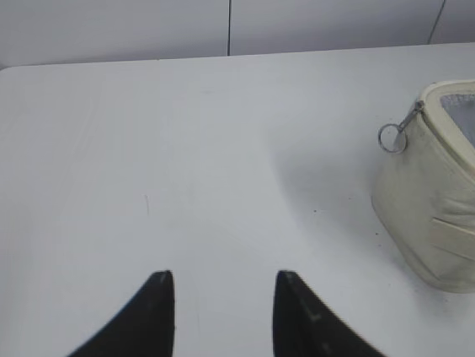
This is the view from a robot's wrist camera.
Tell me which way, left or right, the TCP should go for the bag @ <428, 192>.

right

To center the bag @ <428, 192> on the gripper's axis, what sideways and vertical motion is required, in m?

right: 0.179, down: 0.055

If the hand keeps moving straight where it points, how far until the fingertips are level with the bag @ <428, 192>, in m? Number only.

0.235

